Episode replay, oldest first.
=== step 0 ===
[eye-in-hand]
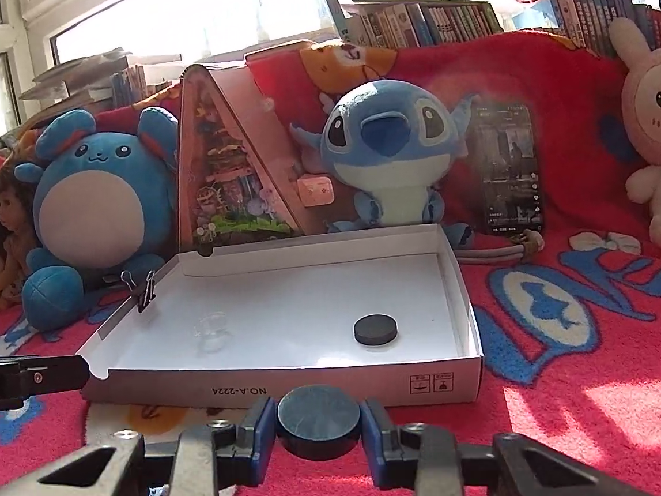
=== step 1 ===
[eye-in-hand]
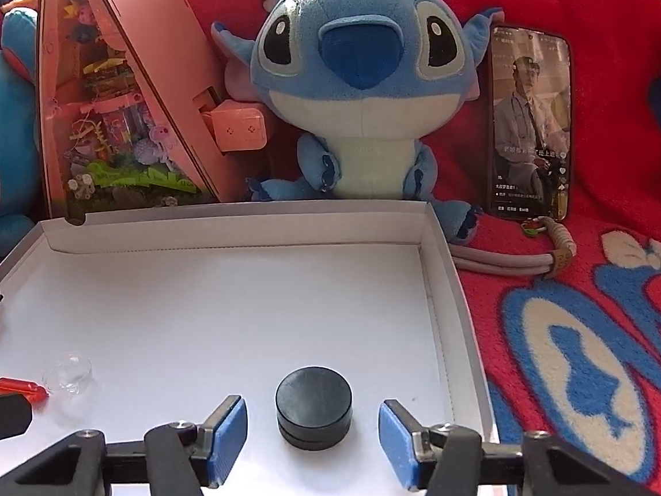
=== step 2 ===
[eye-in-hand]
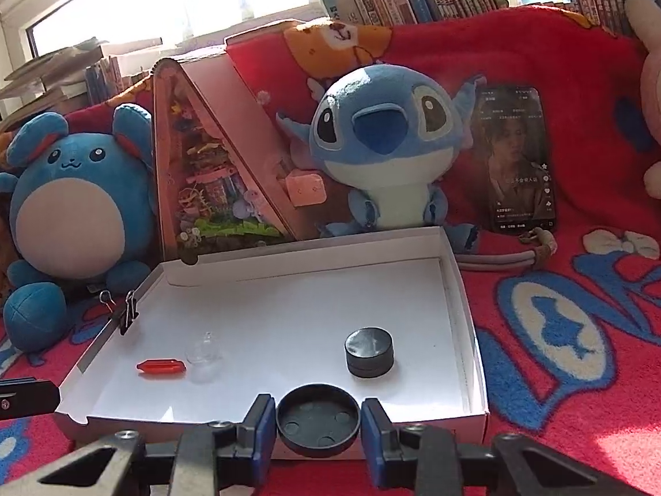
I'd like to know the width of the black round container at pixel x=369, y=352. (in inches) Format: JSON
{"result_in": 1.3}
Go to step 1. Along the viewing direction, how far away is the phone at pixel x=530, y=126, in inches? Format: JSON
{"result_in": 11.7}
